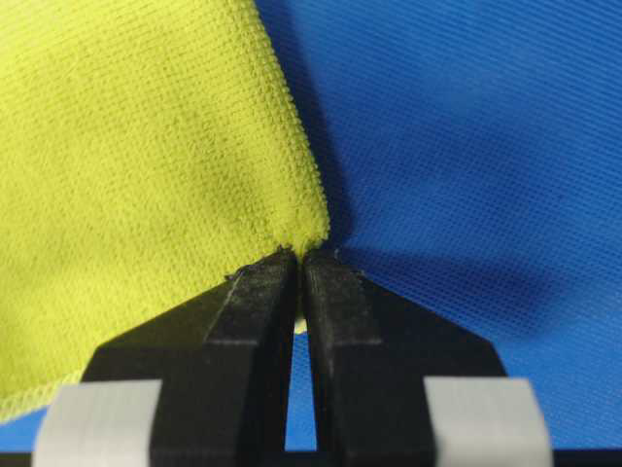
Find the real distance, not the image one, between pixel [351, 425] and pixel [230, 143]. Tell me briefly.
Straight line: 4.2in.
Find the real distance, not the image one, between pixel [597, 330] and pixel [330, 90]. Tell me briefly.
Straight line: 3.3in.
Find the real distance, not the image one, between pixel [501, 239] and pixel [232, 80]. Tell me briefly.
Straight line: 3.0in.
